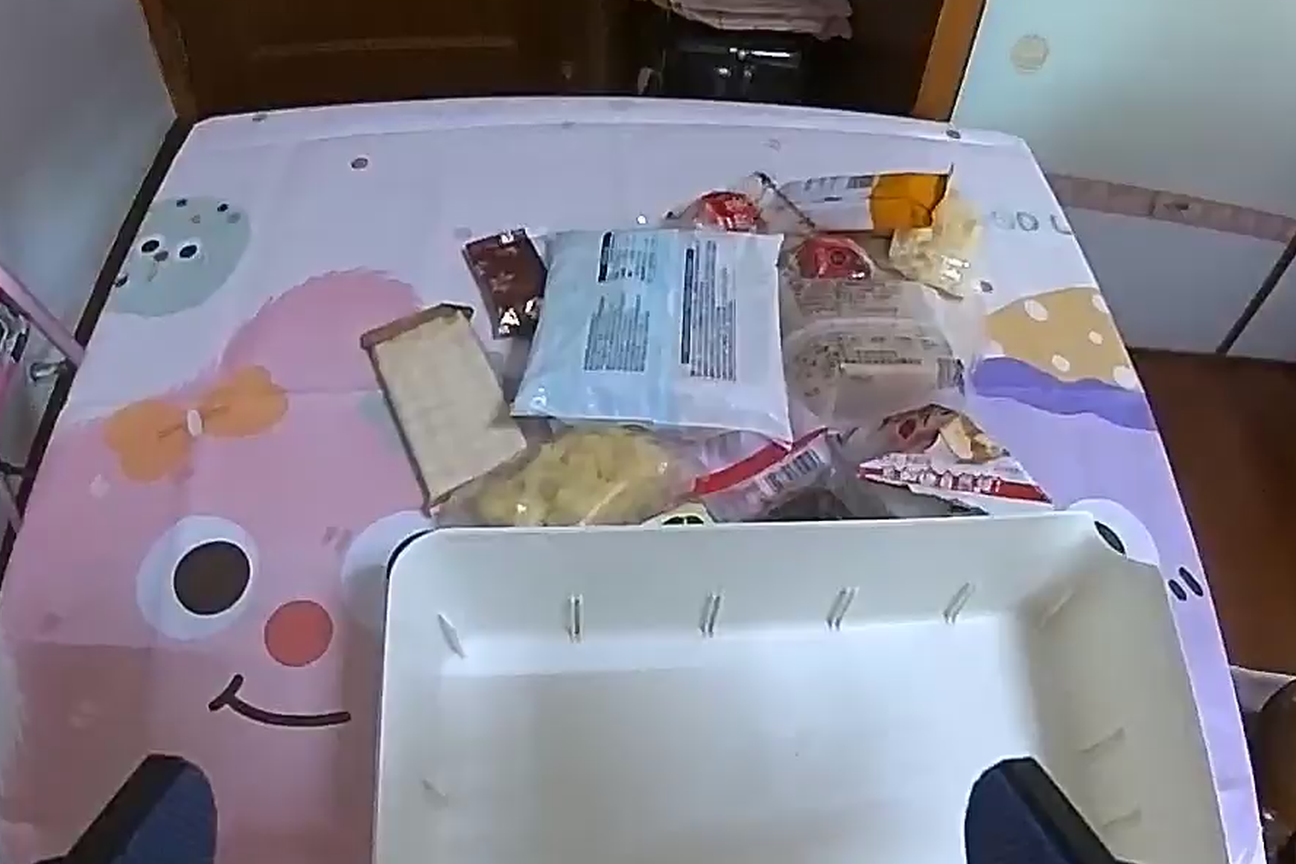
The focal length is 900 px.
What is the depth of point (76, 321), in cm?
131.3
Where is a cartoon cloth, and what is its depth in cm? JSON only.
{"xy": [207, 575], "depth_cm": 42.1}
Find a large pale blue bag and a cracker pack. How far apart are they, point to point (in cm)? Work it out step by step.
Large pale blue bag: at (660, 327), depth: about 43.7 cm
Cracker pack: at (444, 400), depth: about 46.2 cm
Offset in the image plane: about 11.5 cm
Depth offset = 46.2 - 43.7 = 2.5 cm
Total distance = sqrt(offset in the image plane^2 + depth offset^2) = sqrt(11.5^2 + 2.5^2) = 11.8 cm
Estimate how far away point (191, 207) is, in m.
0.564
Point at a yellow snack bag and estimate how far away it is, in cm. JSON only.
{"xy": [587, 473], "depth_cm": 40.8}
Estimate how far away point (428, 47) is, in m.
1.500
